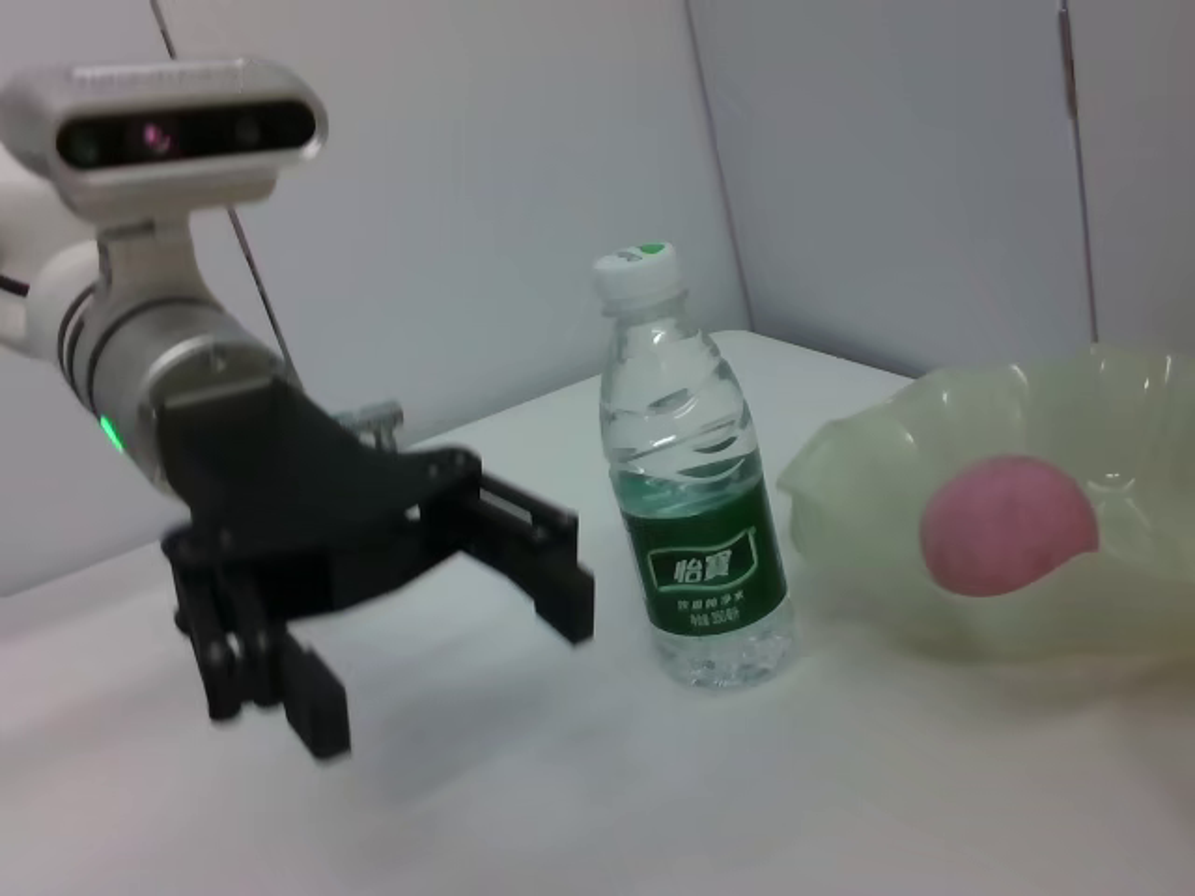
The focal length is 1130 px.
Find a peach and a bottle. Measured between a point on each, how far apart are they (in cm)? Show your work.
Peach: at (1007, 527), depth ≈ 42.5 cm
Bottle: at (689, 501), depth ≈ 42.1 cm
Offset in the image plane ≈ 11.9 cm
Depth offset = 42.5 - 42.1 = 0.4 cm
Distance = sqrt(offset in the image plane^2 + depth offset^2) = sqrt(11.9^2 + 0.4^2) = 11.9 cm
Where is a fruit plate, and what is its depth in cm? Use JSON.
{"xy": [878, 486], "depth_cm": 54.0}
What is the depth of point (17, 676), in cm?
64.1
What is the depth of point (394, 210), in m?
0.817
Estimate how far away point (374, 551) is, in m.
0.330
